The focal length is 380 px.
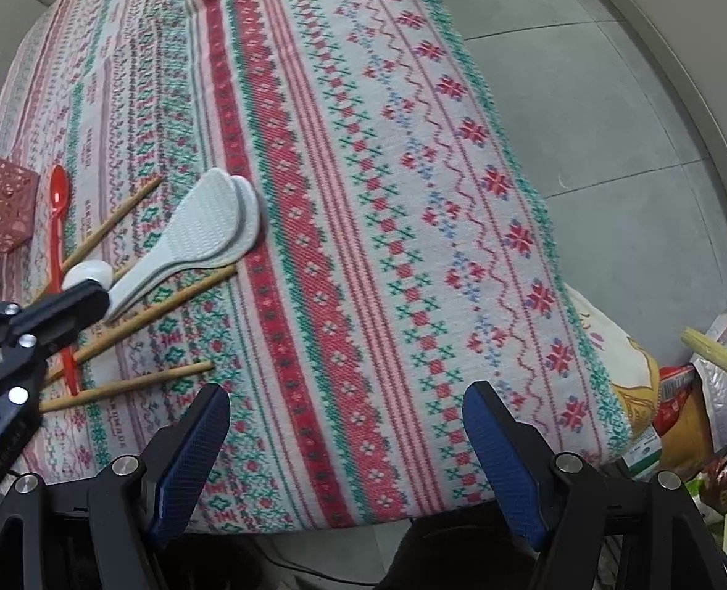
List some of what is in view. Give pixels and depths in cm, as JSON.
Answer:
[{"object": "wooden chopstick", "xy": [173, 301], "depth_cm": 20.1}, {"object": "patterned tablecloth", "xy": [345, 163], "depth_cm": 18.4}]

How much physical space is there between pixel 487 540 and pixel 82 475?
0.370 metres

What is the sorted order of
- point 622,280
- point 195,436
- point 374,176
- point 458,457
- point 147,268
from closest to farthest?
point 195,436, point 458,457, point 374,176, point 147,268, point 622,280

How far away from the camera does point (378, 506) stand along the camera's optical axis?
167mm

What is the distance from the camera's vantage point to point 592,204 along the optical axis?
443mm

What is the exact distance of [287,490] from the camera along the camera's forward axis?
0.579 ft

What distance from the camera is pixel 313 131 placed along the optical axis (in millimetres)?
190

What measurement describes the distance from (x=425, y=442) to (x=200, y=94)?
24.8 centimetres

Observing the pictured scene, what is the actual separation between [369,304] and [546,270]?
0.086 meters

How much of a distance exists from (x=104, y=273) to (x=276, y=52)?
182 millimetres

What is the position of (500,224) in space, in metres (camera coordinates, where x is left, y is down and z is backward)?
(-0.063, -0.032, -0.164)

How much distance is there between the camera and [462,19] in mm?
509

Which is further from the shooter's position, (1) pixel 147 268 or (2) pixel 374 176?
(1) pixel 147 268

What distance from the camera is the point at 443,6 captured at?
0.190m

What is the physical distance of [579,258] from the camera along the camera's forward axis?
1.458 ft

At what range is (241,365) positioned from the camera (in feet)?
0.617

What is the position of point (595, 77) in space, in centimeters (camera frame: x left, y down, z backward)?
(-37.6, -34.3, -45.2)

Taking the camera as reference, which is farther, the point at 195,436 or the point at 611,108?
the point at 611,108
